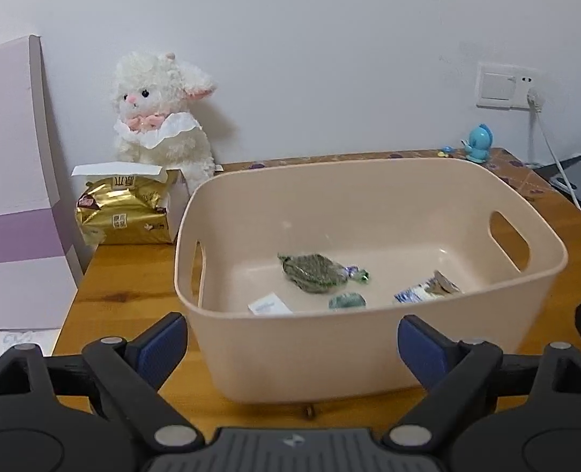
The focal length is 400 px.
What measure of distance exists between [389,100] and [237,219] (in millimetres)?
414

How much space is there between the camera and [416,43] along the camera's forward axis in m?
0.61

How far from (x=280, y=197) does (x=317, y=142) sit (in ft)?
1.08

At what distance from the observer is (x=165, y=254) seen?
1.579 ft

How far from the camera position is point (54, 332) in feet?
2.25

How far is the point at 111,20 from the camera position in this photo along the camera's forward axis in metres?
0.53

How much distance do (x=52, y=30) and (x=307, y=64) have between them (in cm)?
44.3

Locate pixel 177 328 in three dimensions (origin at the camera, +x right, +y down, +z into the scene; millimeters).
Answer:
(-39, 32, 134)

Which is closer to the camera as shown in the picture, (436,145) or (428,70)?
(428,70)

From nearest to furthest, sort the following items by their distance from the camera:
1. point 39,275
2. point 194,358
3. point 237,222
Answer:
point 194,358 < point 237,222 < point 39,275

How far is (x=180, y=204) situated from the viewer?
0.53 m

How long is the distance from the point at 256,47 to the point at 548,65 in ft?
1.96

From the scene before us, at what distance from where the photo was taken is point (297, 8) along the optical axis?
564 millimetres

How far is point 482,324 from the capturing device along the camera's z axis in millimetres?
252

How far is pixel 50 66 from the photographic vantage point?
549 mm

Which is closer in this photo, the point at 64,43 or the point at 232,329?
the point at 232,329

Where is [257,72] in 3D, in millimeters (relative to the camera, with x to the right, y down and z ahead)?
(-54, -267, 618)
